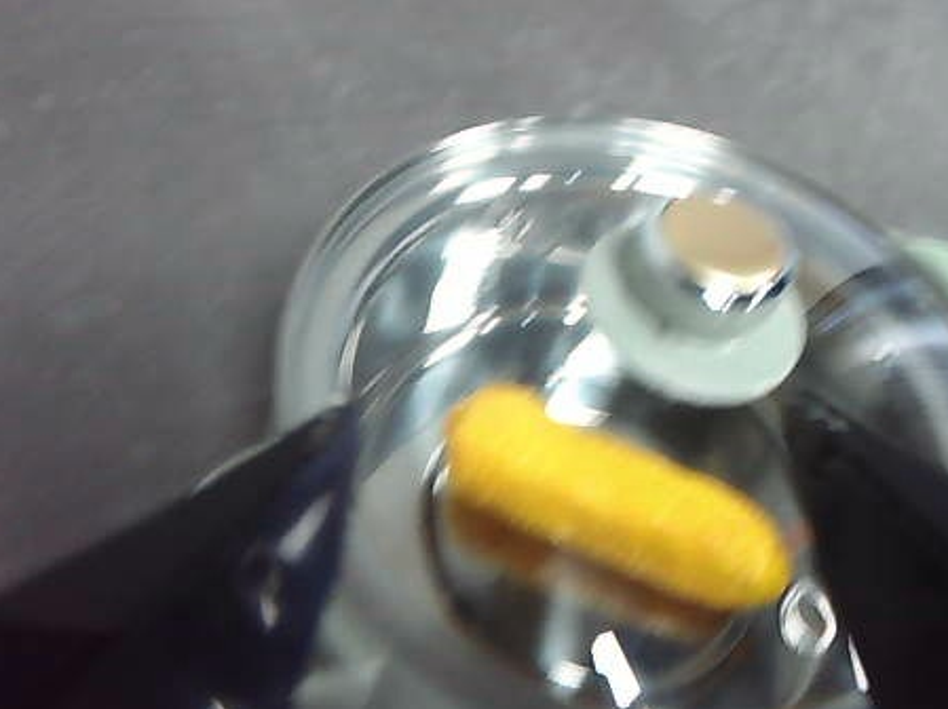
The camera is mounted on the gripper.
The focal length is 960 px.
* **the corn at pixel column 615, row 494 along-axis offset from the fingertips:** 16.4 cm
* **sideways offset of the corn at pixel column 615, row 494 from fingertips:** 1.3 cm to the right
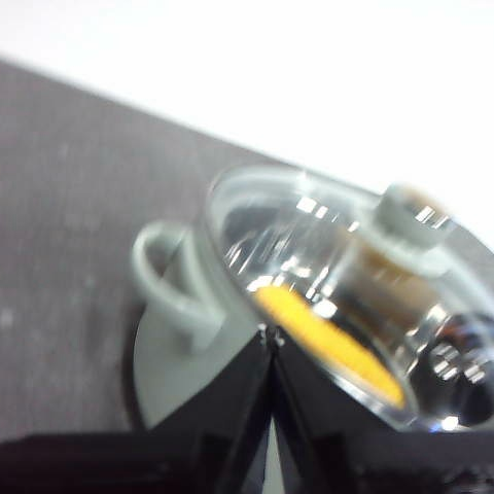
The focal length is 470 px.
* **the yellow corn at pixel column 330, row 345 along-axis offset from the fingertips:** 15.2 cm
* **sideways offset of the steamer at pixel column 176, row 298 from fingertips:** 4.5 cm to the left
